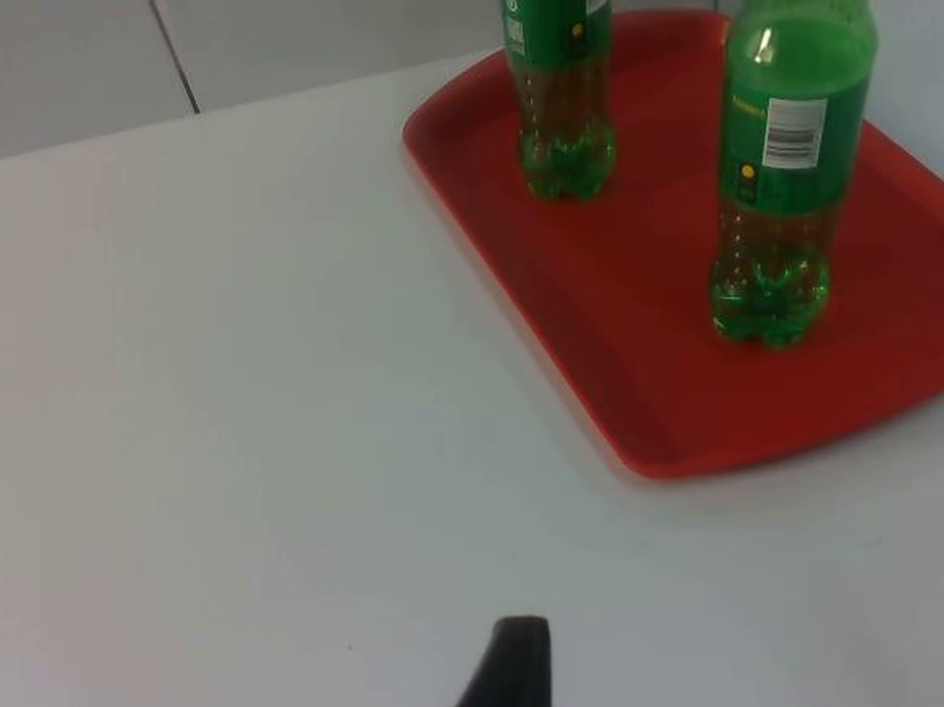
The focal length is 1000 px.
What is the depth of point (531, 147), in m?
0.604
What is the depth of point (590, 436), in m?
0.509
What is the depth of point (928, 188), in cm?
59.4
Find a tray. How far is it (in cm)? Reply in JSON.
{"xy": [938, 293], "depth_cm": 54.8}
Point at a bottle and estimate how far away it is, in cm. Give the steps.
Position in the image: (801, 56)
Edge pixels: (721, 167), (850, 175)
Size in the image = sqrt((850 - 721)^2 + (175 - 167)^2) = 129 px
Physical size ≈ 5.7 cm
Distance = focal length * physical size / size in the image = 1000 * 5.7 / 129 = 44.2 cm
